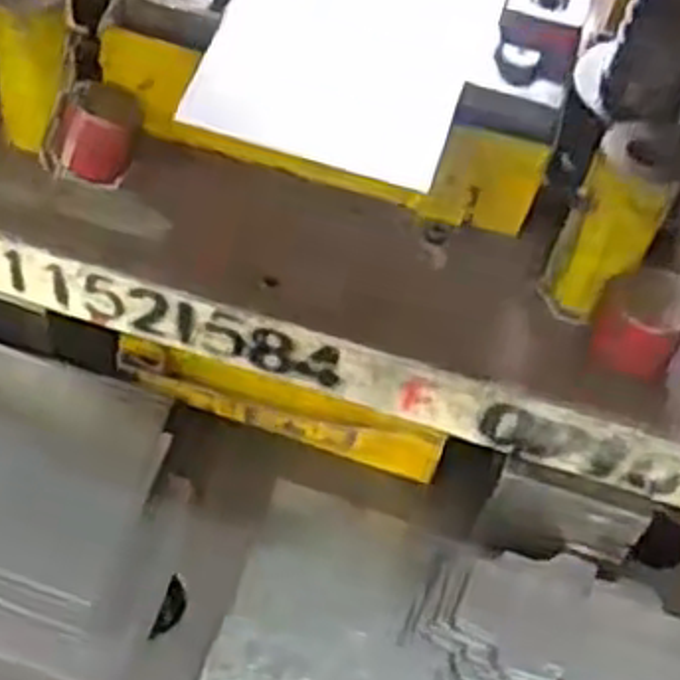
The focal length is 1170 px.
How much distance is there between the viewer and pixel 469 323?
1.973 feet

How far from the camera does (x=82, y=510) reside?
2.045ft

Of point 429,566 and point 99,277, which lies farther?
point 429,566

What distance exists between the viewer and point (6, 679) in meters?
0.581

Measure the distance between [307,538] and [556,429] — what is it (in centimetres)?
16.0

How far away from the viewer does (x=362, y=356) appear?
0.592m

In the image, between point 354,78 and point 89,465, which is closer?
point 354,78

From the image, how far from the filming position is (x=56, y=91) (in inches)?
22.94

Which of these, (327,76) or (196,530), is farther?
(196,530)

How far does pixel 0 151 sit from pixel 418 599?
331 millimetres

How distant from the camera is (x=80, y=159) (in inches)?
23.69

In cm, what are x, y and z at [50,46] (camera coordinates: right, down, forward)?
(-14.3, -14.5, 56.9)

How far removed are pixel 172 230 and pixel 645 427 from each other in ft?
0.834

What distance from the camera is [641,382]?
0.586 meters

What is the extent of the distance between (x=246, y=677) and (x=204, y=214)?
242mm

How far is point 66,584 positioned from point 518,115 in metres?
0.334

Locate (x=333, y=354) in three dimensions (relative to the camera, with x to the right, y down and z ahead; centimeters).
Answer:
(-0.4, 0.7, 59.0)

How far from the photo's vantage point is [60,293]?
0.608m

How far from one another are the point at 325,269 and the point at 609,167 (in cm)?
15.0

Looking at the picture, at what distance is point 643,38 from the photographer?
614mm

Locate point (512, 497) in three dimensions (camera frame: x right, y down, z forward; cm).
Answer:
(8.9, 8.2, 62.3)
